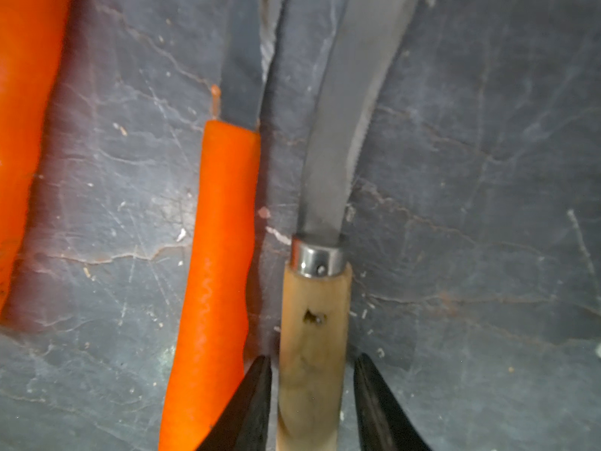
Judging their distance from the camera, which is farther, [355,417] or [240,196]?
[355,417]

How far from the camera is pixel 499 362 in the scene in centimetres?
9.2

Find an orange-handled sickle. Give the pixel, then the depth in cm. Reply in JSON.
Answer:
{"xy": [216, 273], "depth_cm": 7.8}

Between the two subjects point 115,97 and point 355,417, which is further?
point 355,417

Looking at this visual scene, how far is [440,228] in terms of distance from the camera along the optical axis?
79 millimetres

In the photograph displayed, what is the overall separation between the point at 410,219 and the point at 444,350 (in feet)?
0.170

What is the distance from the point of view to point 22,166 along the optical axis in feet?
0.252

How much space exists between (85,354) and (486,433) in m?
0.172

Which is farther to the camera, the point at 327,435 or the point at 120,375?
the point at 120,375

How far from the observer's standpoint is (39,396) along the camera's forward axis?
12.1 cm

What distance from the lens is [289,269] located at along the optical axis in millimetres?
73

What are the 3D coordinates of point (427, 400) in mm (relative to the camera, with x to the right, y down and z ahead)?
(52, 66, 100)

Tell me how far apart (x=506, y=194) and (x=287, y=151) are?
68 millimetres

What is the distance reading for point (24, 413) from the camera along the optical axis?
0.126 meters

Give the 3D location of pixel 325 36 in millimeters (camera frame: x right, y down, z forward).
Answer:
(7, -47, 67)

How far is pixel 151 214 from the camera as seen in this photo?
0.087m

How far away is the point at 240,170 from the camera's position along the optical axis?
71mm

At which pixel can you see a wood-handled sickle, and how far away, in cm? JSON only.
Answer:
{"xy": [314, 312], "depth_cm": 6.9}

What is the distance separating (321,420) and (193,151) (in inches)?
3.45
